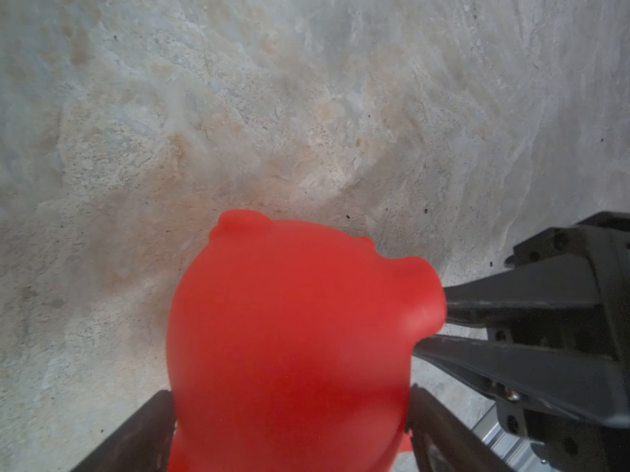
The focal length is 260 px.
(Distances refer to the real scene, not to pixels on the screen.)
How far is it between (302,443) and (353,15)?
0.212 meters

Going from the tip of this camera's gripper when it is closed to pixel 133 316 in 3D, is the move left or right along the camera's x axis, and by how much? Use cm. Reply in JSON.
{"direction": "left", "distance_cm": 9.0}

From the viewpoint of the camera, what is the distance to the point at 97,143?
0.122m

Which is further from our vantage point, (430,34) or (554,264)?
(430,34)

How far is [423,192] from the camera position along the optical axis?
0.206 metres

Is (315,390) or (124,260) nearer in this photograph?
(315,390)

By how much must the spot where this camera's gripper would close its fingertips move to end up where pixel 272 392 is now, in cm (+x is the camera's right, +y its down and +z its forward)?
(-0.5, -0.9, -1.4)

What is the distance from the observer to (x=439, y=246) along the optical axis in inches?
8.51

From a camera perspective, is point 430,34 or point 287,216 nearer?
point 287,216

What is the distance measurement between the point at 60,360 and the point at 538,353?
0.222 m

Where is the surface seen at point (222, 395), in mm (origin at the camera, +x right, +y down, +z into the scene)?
(-29, 46, 78)

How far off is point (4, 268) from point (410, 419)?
0.603ft

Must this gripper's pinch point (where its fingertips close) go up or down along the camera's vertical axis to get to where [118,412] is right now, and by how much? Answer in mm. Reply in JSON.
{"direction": "down", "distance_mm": 38}

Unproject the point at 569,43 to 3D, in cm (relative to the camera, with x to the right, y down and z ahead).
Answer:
(22.0, -15.7, 25.9)

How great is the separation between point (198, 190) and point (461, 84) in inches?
8.08

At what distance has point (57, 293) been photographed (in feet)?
0.391

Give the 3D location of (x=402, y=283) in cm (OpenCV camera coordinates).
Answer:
(3.1, 1.6, 9.7)

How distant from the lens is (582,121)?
27.5cm

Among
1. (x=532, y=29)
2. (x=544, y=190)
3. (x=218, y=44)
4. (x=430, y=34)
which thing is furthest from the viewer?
(x=544, y=190)

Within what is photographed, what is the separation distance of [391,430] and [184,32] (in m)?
0.188

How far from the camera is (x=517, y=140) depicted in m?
0.242

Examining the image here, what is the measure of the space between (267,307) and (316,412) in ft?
0.109

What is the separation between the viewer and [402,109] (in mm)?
193

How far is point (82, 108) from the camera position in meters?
0.119

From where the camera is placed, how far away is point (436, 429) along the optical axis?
0.076 metres

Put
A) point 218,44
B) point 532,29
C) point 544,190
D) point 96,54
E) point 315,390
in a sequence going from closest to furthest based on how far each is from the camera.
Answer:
point 315,390, point 96,54, point 218,44, point 532,29, point 544,190

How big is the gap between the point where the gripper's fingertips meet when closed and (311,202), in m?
0.107
